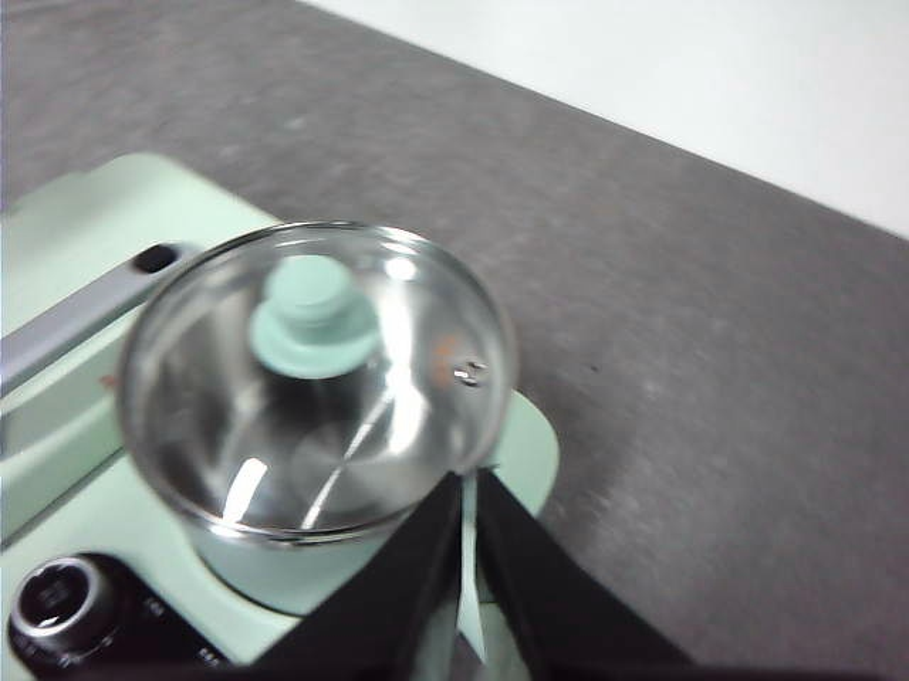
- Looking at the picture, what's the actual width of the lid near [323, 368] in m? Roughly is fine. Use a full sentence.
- The true width of the lid near [323, 368] is 0.15 meters.
